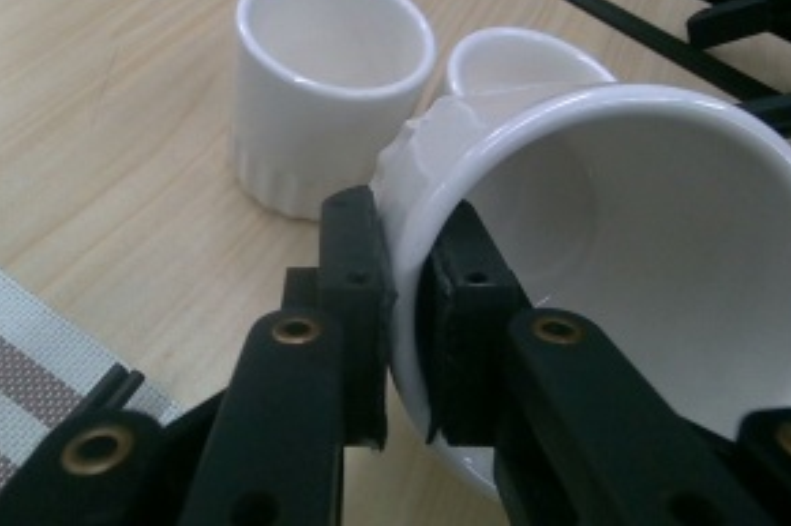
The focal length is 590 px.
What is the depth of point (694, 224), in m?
0.115
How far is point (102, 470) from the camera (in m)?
0.054
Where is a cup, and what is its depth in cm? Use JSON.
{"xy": [336, 44], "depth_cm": 21.3}
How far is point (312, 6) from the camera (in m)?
0.205
